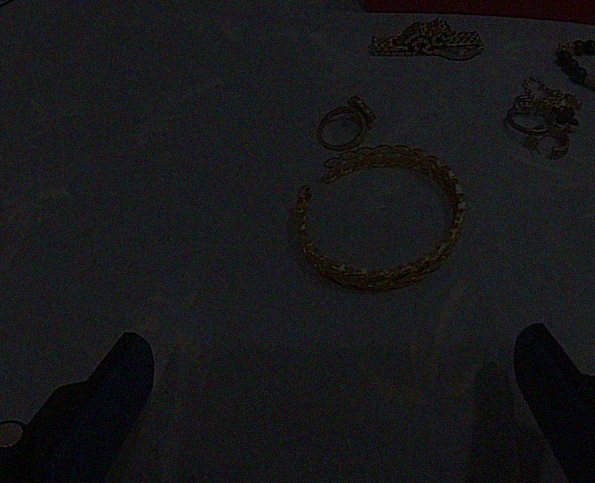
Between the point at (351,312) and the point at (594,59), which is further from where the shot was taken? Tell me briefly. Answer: The point at (594,59) is further.
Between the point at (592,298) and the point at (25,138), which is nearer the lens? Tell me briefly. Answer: The point at (592,298) is the nearer one.
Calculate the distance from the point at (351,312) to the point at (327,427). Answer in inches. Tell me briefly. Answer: 1.4 inches
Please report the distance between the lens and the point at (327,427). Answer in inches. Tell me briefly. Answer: I'd estimate 4.8 inches.
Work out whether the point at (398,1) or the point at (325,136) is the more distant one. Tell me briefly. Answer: The point at (398,1) is the more distant one.
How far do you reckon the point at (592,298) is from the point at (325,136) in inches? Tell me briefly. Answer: It's about 4.7 inches.
